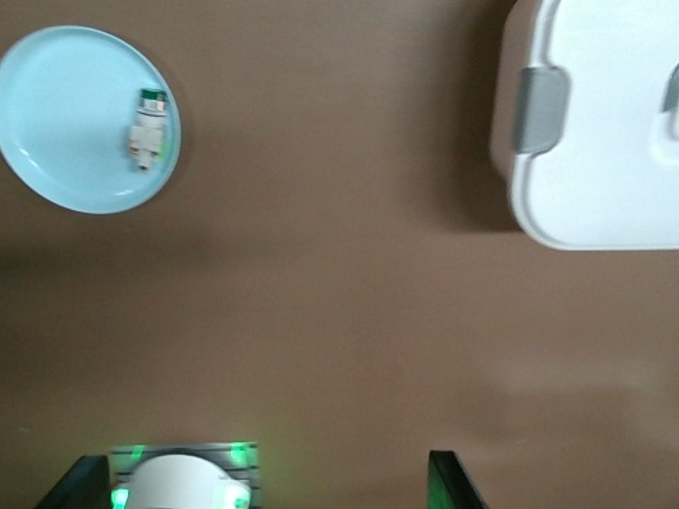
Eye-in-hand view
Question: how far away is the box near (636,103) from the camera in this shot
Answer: 0.425 m.

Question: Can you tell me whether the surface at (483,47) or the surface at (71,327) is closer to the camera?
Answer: The surface at (483,47).

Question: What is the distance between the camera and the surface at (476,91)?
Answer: 0.563 m.

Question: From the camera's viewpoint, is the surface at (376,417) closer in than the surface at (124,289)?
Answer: No.

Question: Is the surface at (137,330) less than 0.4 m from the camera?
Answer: No.

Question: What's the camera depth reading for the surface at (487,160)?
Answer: 0.594 m.

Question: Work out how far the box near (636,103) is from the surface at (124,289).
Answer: 0.538 m.

